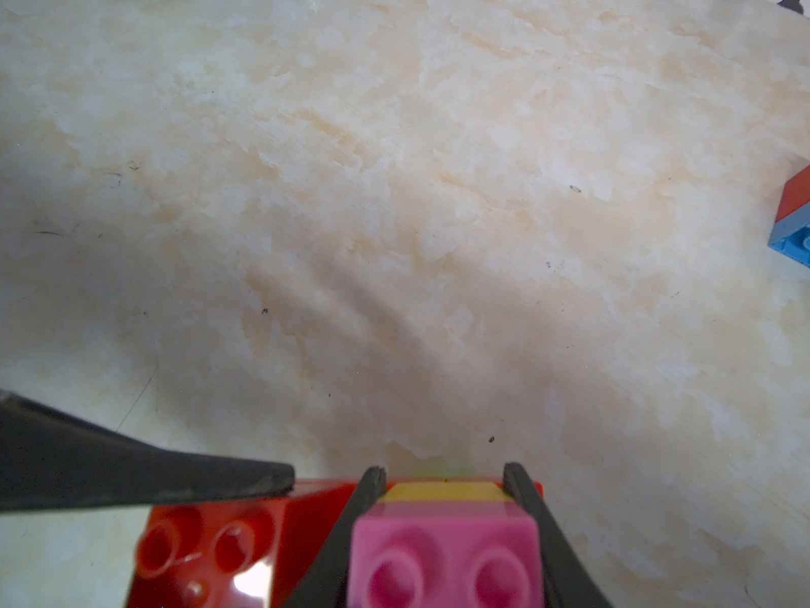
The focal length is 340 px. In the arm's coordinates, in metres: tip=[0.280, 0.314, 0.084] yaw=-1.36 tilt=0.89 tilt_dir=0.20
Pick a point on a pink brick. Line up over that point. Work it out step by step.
Pink brick: pixel (446, 558)
Where the gripper would land: (447, 487)
Gap right in the picture ≈ -0.001 m
Gap up in the picture ≈ -0.007 m
Picture right, in the arm's axes = (cos(yaw), sin(yaw)) = (cos(-1.36), sin(-1.36)) = (0.209, -0.978)
Picture up, in the arm's axes = (-sin(yaw), cos(yaw)) = (0.978, 0.209)
Move = gap right × picture right + gap up × picture up = -0.001 × (0.209, -0.978) + (-0.007) × (0.978, 0.209) = (-0.007, 0.000) m
Target = tip + move = (0.280, 0.314) + (-0.007, 0.000) = (0.273, 0.314) m
Length of the move = √((-0.007)² + 0.000²) = 0.007 m
Lined up to begin with (within 0.02 m)? 0.007 < 0.02, so yes
